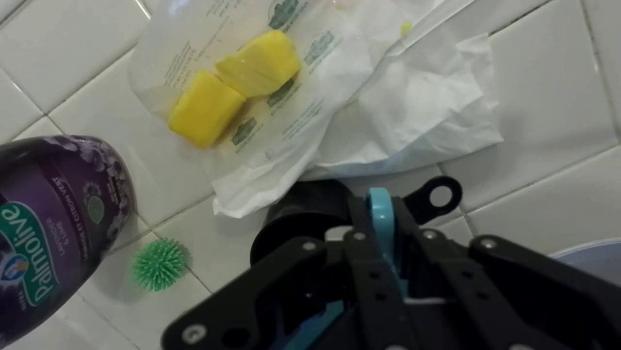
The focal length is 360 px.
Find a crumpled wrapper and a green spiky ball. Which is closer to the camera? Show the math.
Crumpled wrapper: pixel (339, 87), depth ~ 21.4 cm
Green spiky ball: pixel (159, 264), depth ~ 27.7 cm
Comparison: 21.4 < 27.7
Answer: crumpled wrapper
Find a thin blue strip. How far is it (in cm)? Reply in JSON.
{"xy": [383, 214], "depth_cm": 15.2}
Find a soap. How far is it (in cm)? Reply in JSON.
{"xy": [44, 243], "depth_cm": 19.4}
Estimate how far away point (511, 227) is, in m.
0.27
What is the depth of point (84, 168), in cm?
23.0
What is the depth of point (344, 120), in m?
0.24
